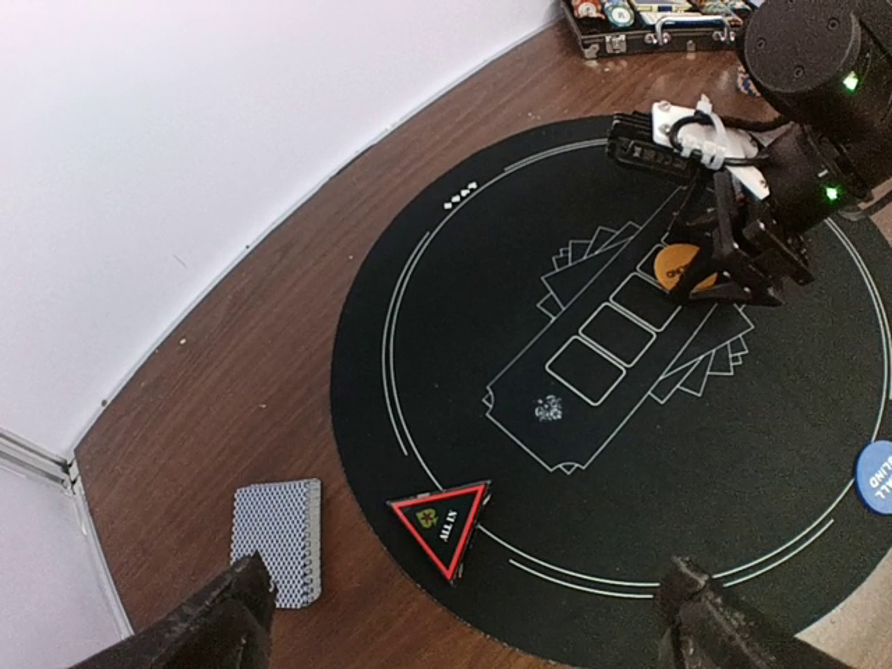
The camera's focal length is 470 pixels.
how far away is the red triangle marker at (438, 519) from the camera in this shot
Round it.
approx. 27 centimetres

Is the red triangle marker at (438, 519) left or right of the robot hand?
left

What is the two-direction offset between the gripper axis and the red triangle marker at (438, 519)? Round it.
1 centimetre to the left, 12 centimetres down

